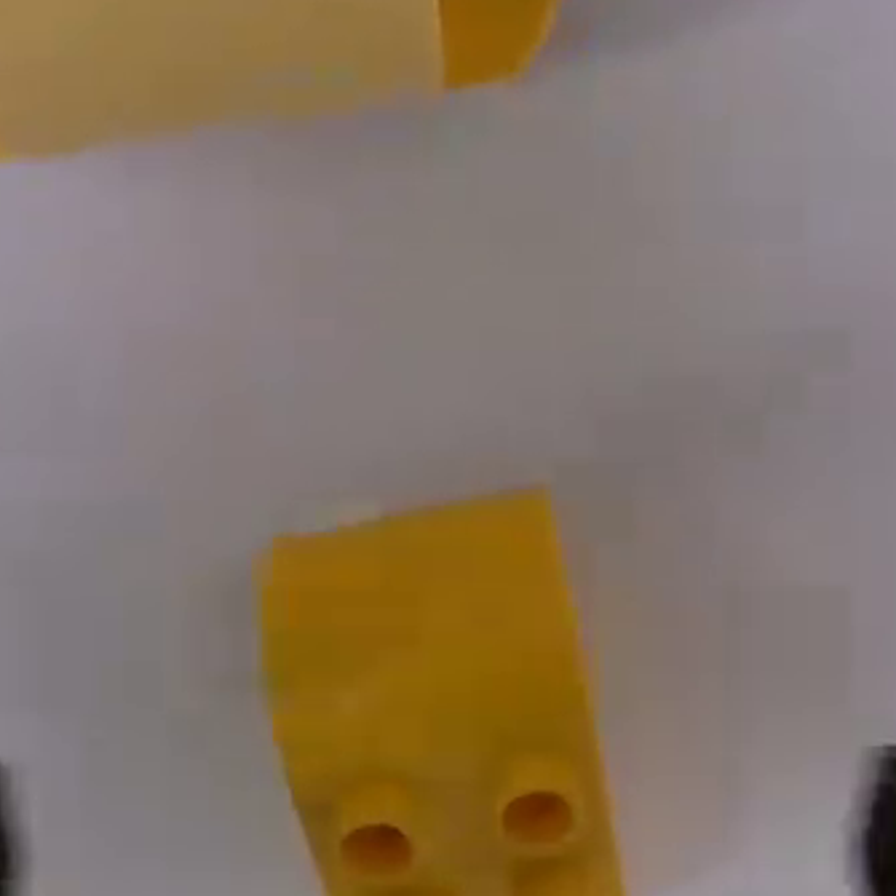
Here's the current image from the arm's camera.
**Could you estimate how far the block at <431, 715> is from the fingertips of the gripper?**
about 0.8 centimeters

